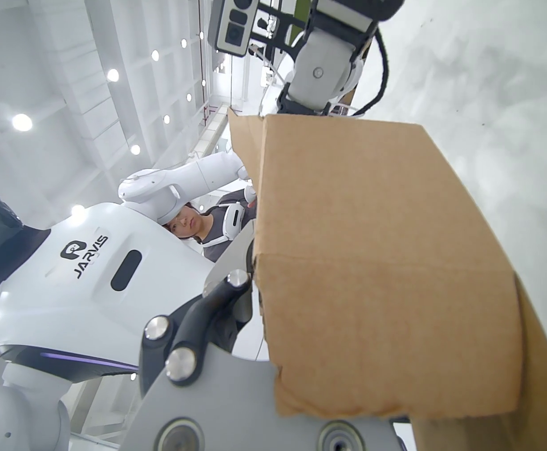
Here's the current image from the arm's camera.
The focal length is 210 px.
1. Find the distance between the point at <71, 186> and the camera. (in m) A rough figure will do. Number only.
3.8
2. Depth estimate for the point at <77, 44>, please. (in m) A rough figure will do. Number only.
3.2
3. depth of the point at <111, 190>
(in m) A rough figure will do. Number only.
4.4
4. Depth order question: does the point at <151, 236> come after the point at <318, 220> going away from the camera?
Yes
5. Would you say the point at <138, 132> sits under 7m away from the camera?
Yes
